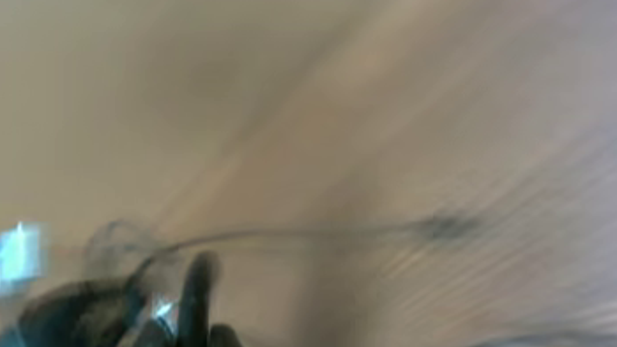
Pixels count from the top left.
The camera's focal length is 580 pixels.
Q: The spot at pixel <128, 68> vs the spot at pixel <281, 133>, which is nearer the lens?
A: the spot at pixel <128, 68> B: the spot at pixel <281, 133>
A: A
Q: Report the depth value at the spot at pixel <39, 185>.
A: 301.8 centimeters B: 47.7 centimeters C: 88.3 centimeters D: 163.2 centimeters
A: C
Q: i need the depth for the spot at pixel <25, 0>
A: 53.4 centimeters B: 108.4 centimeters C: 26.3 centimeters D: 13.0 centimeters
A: A
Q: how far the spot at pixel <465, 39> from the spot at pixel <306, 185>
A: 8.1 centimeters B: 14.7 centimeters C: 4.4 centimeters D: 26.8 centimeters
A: D
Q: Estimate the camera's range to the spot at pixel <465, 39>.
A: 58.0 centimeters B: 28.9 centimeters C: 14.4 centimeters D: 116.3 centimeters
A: A
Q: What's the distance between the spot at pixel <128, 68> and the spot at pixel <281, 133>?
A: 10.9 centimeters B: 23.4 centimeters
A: B
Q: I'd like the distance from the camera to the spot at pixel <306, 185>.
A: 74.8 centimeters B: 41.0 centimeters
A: A
